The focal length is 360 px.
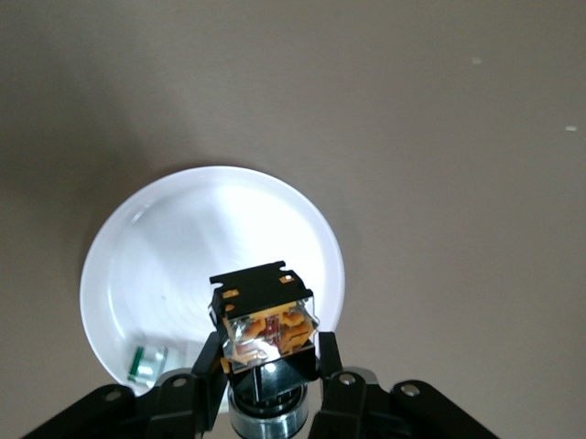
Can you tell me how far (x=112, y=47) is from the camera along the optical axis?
22.5cm

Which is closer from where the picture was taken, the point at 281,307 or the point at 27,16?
the point at 281,307

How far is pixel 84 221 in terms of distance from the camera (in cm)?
23.7

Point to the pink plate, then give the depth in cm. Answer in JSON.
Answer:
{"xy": [183, 248], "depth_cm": 25.4}

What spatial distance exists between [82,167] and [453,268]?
313mm

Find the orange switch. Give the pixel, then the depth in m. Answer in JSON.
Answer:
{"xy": [265, 318], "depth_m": 0.121}

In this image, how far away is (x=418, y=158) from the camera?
300 millimetres

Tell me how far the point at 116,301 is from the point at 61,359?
57 millimetres

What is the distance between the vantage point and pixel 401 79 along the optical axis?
0.28m

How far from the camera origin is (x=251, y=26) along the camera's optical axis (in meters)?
0.25

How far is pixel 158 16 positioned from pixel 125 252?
159mm

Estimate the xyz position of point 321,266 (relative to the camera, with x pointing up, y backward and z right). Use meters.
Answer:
(-0.036, -0.282, 0.021)

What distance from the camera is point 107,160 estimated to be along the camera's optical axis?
0.770 feet

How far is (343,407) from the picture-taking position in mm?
98

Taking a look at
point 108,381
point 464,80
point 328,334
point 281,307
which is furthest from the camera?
point 464,80

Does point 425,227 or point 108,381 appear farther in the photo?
point 425,227

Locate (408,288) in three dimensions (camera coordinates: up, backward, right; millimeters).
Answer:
(-61, -318, 102)

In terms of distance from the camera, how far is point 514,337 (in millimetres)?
364
